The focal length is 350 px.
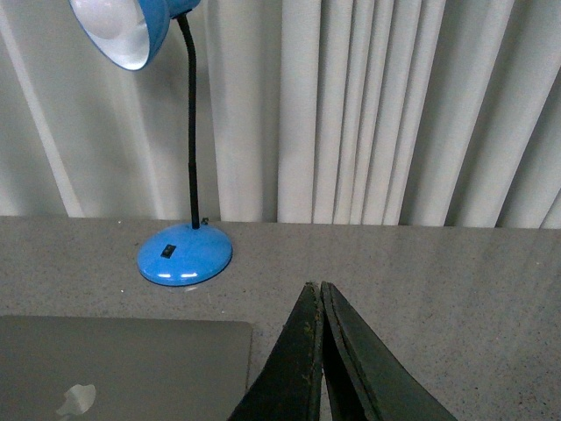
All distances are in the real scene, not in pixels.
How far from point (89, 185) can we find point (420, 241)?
0.573 meters

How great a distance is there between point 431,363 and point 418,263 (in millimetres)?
181

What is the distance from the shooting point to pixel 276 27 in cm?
48.2

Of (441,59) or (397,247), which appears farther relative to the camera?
(397,247)

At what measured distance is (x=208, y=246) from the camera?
0.523m

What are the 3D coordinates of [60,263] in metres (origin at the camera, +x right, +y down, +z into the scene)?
(-0.329, 0.073, 0.516)

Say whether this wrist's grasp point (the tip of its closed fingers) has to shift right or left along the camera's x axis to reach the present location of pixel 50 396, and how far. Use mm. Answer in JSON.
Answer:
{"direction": "left", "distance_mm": 230}

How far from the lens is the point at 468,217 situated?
0.624 m

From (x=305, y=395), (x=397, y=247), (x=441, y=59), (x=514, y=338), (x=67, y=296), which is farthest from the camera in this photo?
(x=397, y=247)

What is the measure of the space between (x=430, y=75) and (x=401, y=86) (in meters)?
0.071

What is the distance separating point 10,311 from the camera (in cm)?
43.3

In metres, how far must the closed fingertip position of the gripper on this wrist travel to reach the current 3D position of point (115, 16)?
0.346

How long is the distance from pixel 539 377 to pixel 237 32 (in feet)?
1.751

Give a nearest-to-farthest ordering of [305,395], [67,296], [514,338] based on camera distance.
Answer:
[305,395] < [514,338] < [67,296]

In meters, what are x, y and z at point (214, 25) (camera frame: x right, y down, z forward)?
(-0.087, -0.246, 0.452)

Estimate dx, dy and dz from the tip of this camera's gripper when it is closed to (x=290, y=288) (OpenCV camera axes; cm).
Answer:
(0.5, 7.9, 37.6)

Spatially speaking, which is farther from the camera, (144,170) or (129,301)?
(144,170)

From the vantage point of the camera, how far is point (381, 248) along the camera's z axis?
0.561 m

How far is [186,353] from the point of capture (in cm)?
37.5

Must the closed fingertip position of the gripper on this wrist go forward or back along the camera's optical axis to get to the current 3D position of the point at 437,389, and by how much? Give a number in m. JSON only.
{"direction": "forward", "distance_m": 0.251}

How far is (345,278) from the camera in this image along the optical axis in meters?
0.498

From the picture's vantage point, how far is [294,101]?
0.501 meters

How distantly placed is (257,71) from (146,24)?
20.3 cm

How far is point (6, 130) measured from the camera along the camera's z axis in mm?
557

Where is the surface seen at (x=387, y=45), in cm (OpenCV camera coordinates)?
(14.2, -22.5, 46.0)

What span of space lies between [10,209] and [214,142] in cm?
40.3

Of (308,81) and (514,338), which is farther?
(308,81)
